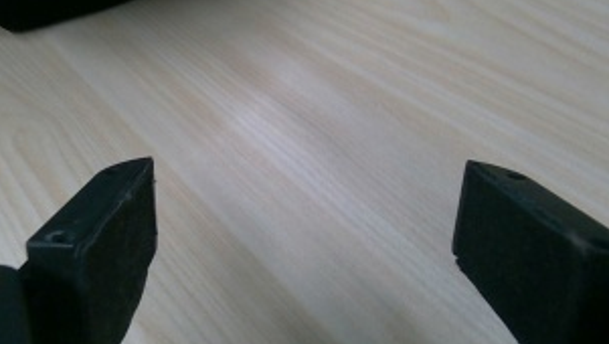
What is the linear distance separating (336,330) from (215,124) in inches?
3.47

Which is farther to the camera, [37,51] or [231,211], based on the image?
[37,51]

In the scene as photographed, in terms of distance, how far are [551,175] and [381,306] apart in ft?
0.24

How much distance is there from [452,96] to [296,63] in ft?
0.21

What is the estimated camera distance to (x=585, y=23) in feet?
0.62

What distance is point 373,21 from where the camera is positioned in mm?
197

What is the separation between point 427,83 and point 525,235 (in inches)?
4.28

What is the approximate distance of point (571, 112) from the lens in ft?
0.55

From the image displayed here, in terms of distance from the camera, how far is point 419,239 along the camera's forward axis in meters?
0.14

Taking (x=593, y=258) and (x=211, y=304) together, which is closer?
(x=593, y=258)

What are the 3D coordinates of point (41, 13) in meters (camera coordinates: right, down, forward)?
(-0.129, -0.078, 0.200)

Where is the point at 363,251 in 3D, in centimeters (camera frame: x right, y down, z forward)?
(1.8, 2.5, 14.3)

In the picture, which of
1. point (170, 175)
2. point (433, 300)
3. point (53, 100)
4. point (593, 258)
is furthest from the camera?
point (53, 100)

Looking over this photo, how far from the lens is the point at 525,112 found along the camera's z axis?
0.17m

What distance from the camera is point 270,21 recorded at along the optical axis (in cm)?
20.0

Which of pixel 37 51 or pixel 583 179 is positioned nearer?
pixel 583 179

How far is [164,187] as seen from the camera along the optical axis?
157 millimetres

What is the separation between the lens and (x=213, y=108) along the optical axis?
0.575 ft

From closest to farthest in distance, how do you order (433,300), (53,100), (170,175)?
1. (433,300)
2. (170,175)
3. (53,100)

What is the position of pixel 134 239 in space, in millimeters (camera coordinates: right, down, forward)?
(-32, 13, 81)

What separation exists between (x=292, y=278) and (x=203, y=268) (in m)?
0.03

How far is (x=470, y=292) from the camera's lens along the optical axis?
13.6cm

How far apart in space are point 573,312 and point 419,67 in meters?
0.13
